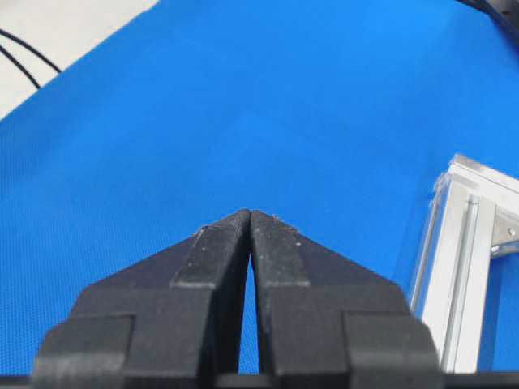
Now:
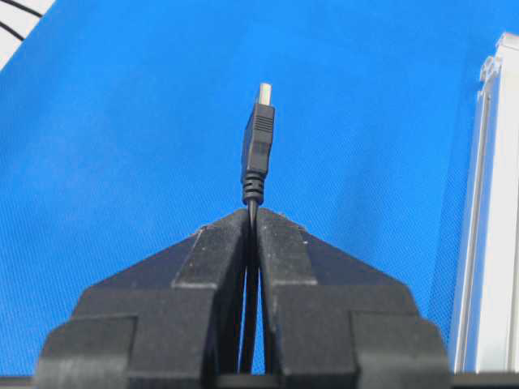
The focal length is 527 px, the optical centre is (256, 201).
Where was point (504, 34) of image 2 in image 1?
[456, 155]
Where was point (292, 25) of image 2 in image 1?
[277, 118]
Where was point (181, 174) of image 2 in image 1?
[159, 223]
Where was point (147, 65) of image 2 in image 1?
[146, 127]
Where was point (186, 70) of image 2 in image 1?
[179, 137]
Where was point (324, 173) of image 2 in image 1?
hidden
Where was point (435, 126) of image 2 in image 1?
[390, 221]
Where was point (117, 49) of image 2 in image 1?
[121, 110]
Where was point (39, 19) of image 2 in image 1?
[56, 73]
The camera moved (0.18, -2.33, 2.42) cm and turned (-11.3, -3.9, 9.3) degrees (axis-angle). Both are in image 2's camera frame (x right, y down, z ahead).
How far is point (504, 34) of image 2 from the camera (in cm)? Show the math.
Match in image 1: (456, 155)
Lens distortion: small
Corrected for the turn = (456, 155) rotated by (11.3, 3.9, -9.3) degrees = (489, 7)
Parallax in y = 7 − 34 = -27 px
Pixels from centre = 7 − 201 = -194 px
Depth = (focal length × move down − pixels from centre × move ahead) ÷ parallax = (527 × (-2.33) − (-194) × 2.42) ÷ (-27) = (-1227.91 − (-469.48)) ÷ (-27) = -758.43 ÷ (-27) = 28.1 cm
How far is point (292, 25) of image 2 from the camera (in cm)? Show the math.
Match in image 1: (277, 118)
Lens distortion: small
Corrected for the turn = (277, 118) rotated by (11.3, 3.9, -9.3) degrees = (292, 1)
Parallax in y = 1 − 25 = -24 px
Pixels from centre = 1 − 201 = -200 px
Depth = (focal length × move down − pixels from centre × move ahead) ÷ parallax = (527 × (-2.33) − (-200) × 2.42) ÷ (-24) = (-1227.91 − (-484)) ÷ (-24) = -743.91 ÷ (-24) = 31.0 cm
